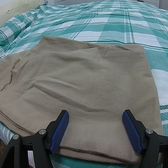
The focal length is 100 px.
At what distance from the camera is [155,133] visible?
5.8 cm

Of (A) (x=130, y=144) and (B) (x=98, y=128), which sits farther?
(B) (x=98, y=128)

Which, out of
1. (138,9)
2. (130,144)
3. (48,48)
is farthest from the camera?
(138,9)

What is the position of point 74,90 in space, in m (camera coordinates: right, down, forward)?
(-0.013, 0.009, 0.138)

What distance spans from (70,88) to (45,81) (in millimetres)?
50

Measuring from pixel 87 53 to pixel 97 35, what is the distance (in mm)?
131

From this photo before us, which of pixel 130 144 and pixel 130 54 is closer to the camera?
pixel 130 144

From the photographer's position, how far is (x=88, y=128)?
0.103m

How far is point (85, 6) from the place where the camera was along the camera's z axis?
2.713 ft

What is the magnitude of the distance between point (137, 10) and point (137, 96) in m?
0.711

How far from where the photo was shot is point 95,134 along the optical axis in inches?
3.67

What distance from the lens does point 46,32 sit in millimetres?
441

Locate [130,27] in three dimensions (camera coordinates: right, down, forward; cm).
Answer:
(16.0, -20.8, 28.4)

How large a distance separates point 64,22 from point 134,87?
526 mm

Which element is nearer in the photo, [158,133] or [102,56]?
[158,133]

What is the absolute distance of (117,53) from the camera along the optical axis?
0.540ft

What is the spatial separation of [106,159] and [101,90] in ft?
0.284

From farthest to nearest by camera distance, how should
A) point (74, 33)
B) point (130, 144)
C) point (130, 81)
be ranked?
point (74, 33) → point (130, 81) → point (130, 144)

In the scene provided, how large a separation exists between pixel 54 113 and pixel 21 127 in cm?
6.0

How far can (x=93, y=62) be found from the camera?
162mm

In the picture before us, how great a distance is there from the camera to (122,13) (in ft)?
1.357

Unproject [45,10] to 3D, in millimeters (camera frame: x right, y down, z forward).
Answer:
(-535, -954, 965)

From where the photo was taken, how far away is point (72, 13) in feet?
2.231
